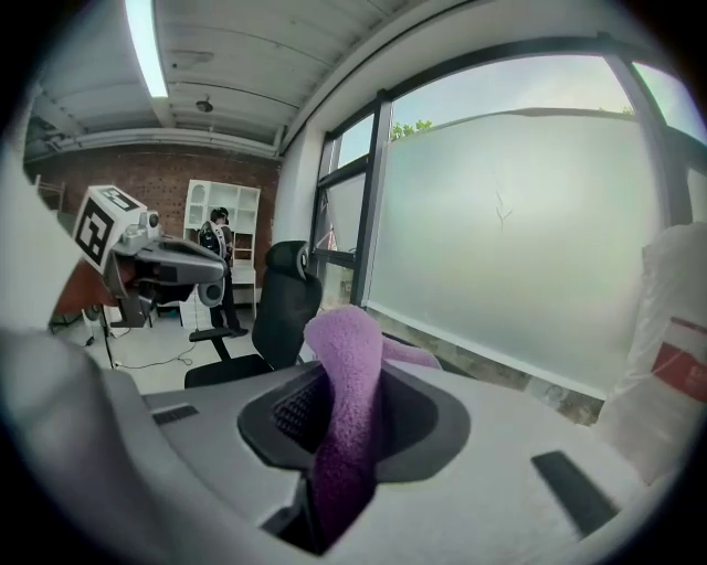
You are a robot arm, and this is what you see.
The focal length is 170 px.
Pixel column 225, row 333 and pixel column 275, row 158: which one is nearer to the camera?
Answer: pixel column 225, row 333
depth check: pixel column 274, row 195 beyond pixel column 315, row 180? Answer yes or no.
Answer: yes
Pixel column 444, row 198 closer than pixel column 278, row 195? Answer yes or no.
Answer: yes
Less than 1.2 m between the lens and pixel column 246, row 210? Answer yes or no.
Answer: no
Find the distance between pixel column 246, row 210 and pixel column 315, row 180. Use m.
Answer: 1.13 m
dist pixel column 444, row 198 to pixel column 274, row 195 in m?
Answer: 2.61 m
